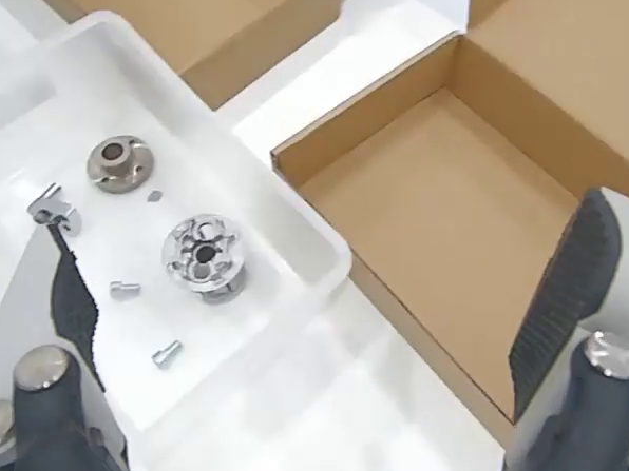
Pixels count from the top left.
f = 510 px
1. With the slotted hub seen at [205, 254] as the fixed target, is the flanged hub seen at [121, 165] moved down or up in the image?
Down.
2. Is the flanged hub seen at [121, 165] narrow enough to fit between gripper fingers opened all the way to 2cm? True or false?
False.
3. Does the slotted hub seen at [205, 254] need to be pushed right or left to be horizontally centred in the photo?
Right.
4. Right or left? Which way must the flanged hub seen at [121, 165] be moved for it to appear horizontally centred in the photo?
Right.
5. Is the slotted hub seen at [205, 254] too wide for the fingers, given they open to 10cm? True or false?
False.
